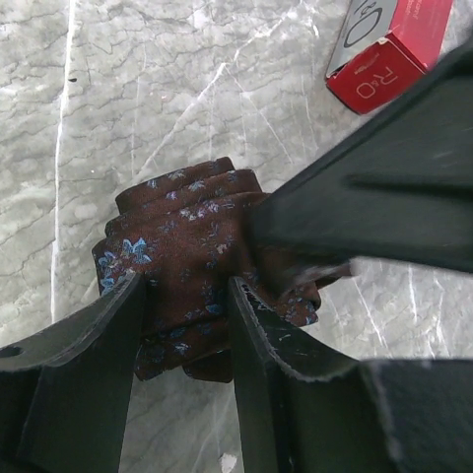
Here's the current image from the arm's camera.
By how much should the gripper move forward to bring its tips level with the red box at column 388, row 44 (centimetres)? Format: JSON
=> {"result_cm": 13.6}
How much do the fingers need to go left or right to get in line with the red box at column 388, row 44 (centimetres)? Format: JSON Positive means right.
=> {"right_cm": 10.8}
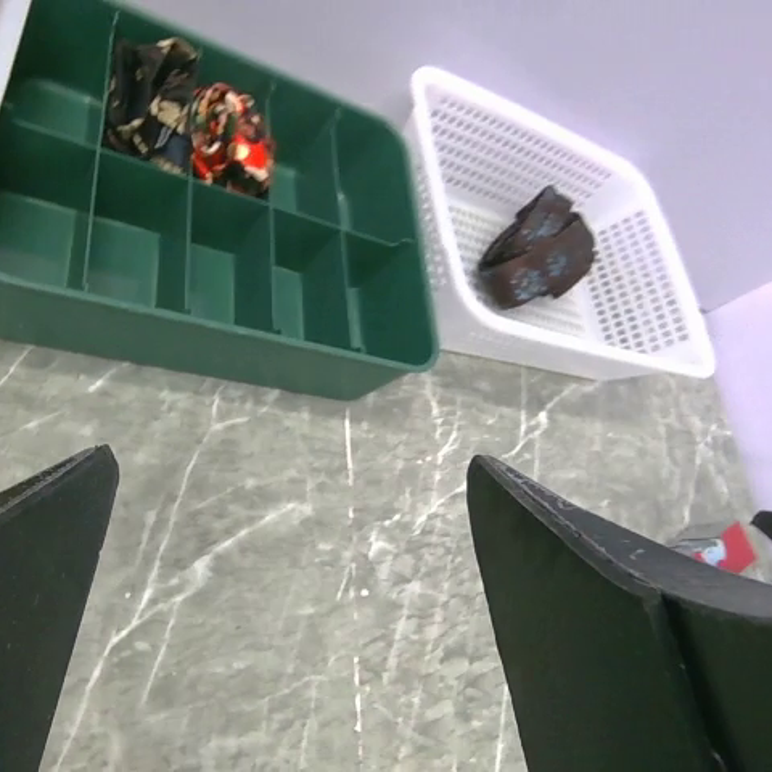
By how much should the gripper move forward to bring its tips level with the green tray at column 203, row 346 (centimetres)? Format: JSON
=> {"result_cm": 18.5}
How much do the fingers need to go left or right to get in line with the green tray at column 203, row 346 (centimetres)? Format: JSON Use signs: + is right.
=> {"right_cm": -6.4}
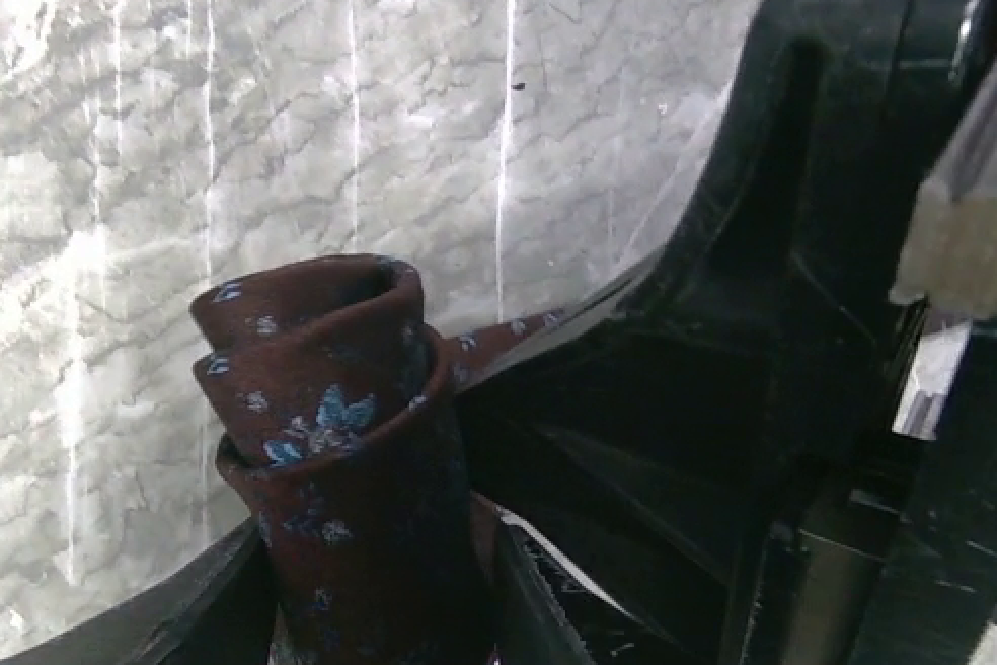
How much do the fingers need to go left or right to get in line with the roll at column 351, row 522 (centimetres)? Format: JSON Positive means right.
=> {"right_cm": -0.4}
